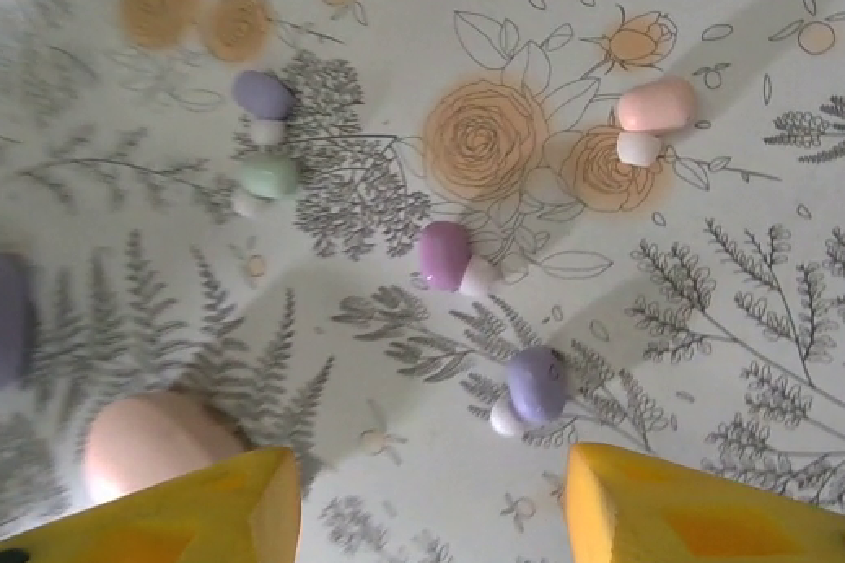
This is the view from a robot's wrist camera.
Should the lavender-blue earbud at (x=534, y=384) go down or up in the frame in order to reach the pale green earbud at (x=271, y=179)?
Options: up | down
up
left or right: which way does the lavender earbud at (x=261, y=93) go to reach the lavender-blue earbud at (x=534, y=384)?
Options: right | left
right
Toward which side of the frame must the pink earbud at (x=652, y=108) be moved to get to the pink case at (x=145, y=446)? Say left or right.
Options: left | right
left
